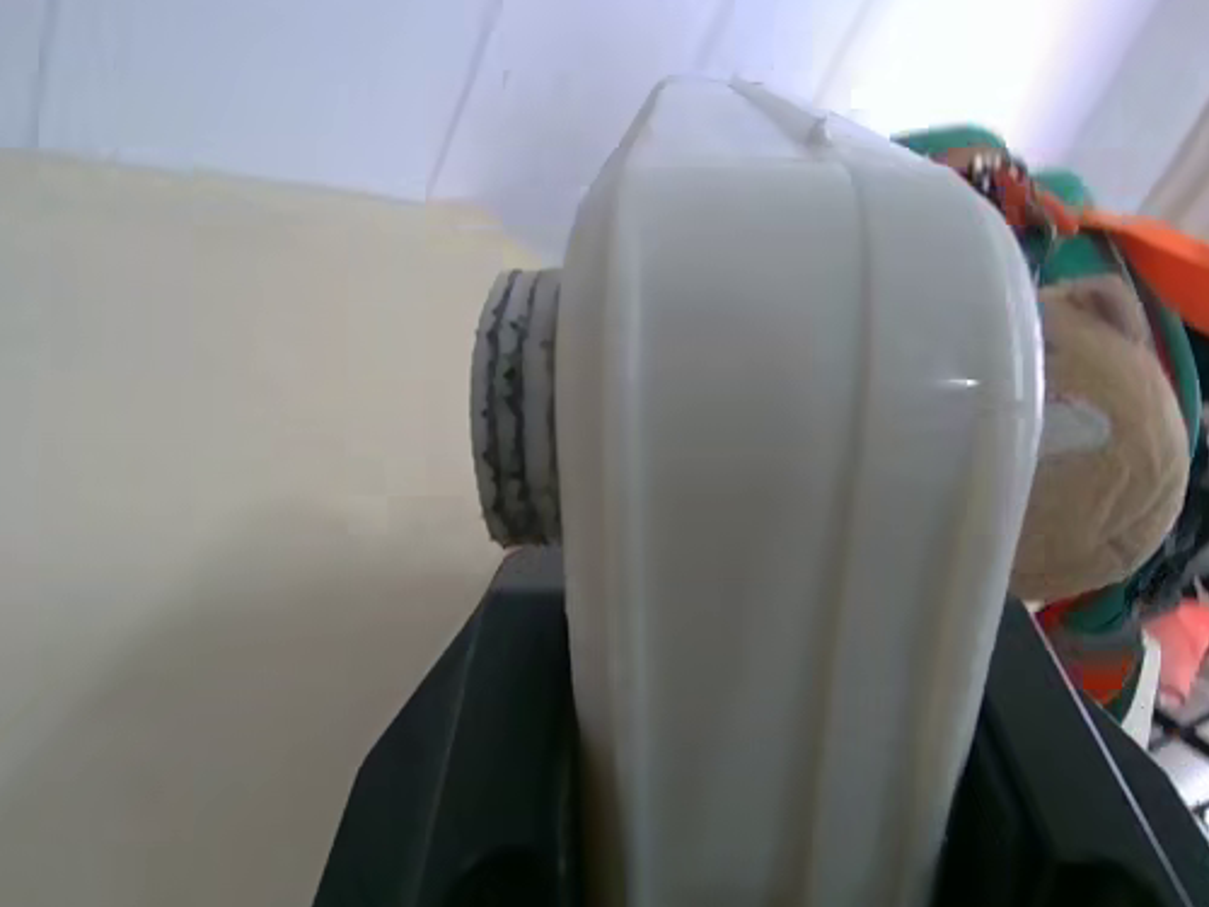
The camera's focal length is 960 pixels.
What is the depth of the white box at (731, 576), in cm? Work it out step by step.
Real span ≈ 2.7 cm
Endpoints: (567, 576), (1007, 576)
Apparent span = 1007 - 567 = 440 px
Distance = focal length · real span / apparent span = 960 · 2.7 / 440 = 5.9 cm
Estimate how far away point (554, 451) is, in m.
0.066
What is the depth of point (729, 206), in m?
0.061
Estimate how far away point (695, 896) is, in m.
0.062
